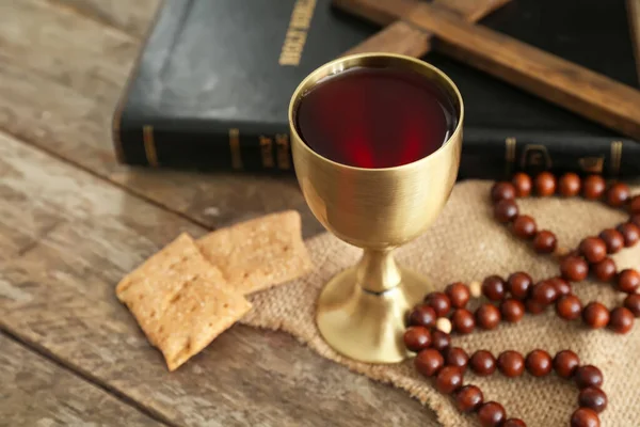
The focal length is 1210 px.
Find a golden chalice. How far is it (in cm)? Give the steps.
Position in the image: (374, 220)
Endpoints: (366, 361), (385, 53)
Apparent size = sqrt((385 - 366)**2 + (361 - 53)**2) = 309 px
Actual size ~ 13.5 cm
Depth = focal length * actual size / apparent size = 1210 * 13.5 / 309 = 52.9 cm
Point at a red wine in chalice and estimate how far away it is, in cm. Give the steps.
Position in the image: (374, 116)
Endpoints: (296, 119), (456, 116)
Apparent size = sqrt((456 - 296)**2 + (119 - 116)**2) = 160 px
Actual size ~ 7.0 cm
Depth = focal length * actual size / apparent size = 1210 * 7.0 / 160 = 52.9 cm
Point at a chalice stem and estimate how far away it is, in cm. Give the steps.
Position in the image: (378, 270)
Endpoints: (378, 293), (379, 249)
Apparent size = sqrt((379 - 378)**2 + (293 - 249)**2) = 44 px
Actual size ~ 2.1 cm
Depth = focal length * actual size / apparent size = 1210 * 2.1 / 44 = 57.8 cm
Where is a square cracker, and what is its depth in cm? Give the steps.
Position in the image: (179, 300)
Endpoints: (146, 261), (212, 338)
Apparent size = sqrt((212 - 146)**2 + (338 - 261)**2) = 101 px
Actual size ~ 5.0 cm
Depth = focal length * actual size / apparent size = 1210 * 5.0 / 101 = 59.9 cm
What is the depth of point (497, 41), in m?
0.67
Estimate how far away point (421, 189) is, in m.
0.51
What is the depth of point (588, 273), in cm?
61.4
